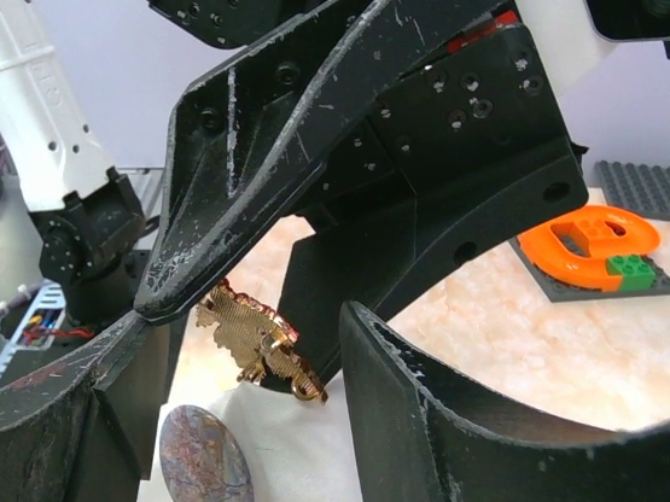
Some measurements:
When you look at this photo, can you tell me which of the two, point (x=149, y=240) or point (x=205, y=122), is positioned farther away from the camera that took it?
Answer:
point (x=149, y=240)
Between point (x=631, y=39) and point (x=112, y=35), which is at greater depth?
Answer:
point (x=112, y=35)
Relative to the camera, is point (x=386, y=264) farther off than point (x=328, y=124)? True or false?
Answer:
true
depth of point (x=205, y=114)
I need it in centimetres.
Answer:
16.5cm
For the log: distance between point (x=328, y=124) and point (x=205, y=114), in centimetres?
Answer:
5.3cm
